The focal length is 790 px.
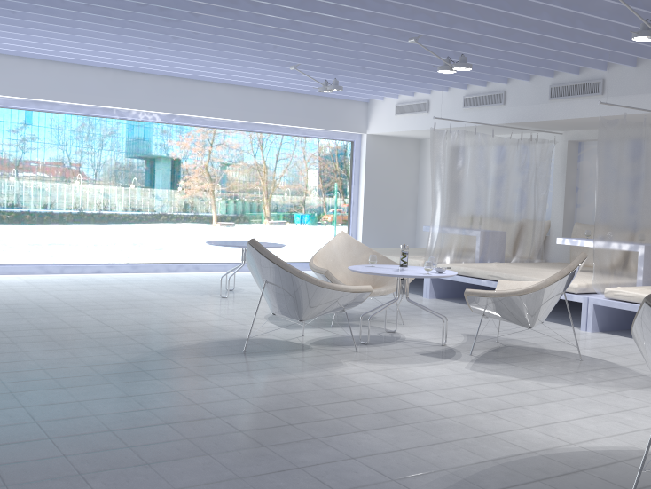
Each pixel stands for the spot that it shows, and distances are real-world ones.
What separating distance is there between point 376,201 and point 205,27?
507 cm

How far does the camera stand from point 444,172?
8.55 meters

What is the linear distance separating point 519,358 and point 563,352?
473 millimetres

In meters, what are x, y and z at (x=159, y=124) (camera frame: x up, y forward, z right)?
(1.75, 11.61, -2.42)

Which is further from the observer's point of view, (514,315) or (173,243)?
(173,243)

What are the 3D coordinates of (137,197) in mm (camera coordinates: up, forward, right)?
(682, 11533, -2711)

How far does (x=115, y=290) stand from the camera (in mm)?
8156

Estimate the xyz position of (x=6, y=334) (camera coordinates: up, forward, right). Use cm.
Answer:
(-62, 558, -221)

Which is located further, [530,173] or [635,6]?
[530,173]

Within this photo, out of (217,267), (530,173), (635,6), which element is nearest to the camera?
(635,6)

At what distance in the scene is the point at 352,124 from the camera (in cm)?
1125

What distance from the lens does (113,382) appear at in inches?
170

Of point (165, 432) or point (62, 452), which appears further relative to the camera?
point (165, 432)

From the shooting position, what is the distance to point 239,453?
10.6ft

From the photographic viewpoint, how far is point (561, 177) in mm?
9541

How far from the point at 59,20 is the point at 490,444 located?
5531mm

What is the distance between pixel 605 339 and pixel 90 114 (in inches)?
253

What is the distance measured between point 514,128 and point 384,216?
3042 mm

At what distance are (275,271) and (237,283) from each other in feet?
13.6

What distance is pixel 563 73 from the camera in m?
8.25

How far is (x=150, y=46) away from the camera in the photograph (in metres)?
7.84

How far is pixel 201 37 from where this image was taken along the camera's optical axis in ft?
24.2

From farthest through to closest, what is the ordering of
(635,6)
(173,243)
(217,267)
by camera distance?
(173,243) > (217,267) > (635,6)
